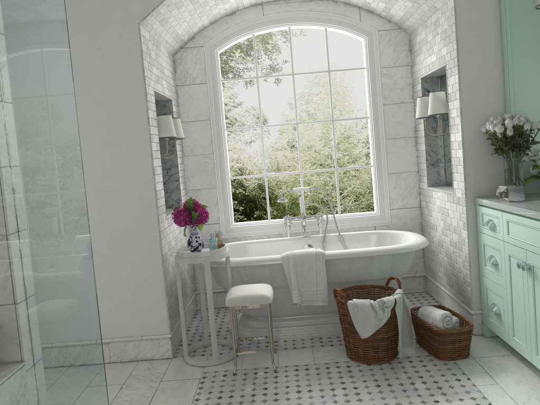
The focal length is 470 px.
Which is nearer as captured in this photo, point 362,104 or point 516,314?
point 516,314

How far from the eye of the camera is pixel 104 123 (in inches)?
149

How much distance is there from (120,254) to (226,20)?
8.67ft

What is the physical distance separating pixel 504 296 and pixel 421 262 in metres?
1.65

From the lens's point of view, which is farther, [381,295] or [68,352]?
[381,295]

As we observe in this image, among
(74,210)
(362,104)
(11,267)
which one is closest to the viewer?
(11,267)

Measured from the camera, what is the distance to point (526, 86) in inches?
144

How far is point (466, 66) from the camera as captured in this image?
371 cm

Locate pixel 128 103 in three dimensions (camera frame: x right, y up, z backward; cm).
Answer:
(-114, 64, -377)

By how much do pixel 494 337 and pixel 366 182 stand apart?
21.1ft

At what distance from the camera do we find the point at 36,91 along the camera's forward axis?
2.15 meters

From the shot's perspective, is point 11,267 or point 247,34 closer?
point 11,267

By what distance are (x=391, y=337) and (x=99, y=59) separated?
314cm

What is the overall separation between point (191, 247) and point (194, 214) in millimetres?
287

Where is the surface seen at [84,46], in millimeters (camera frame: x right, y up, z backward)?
(-1485, 1091, -3743)

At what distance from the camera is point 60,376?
84.8 inches

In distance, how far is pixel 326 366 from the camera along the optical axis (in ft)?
11.5

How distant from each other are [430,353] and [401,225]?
1669 mm

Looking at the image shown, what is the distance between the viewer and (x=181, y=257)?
12.2ft

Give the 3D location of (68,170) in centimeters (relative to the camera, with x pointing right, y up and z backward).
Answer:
(-104, 7, -241)

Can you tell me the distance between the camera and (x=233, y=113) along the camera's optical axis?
1003 cm

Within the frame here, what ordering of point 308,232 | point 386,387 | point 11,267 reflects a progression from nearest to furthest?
point 11,267 → point 386,387 → point 308,232

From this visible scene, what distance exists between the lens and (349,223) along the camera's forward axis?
5.01 meters
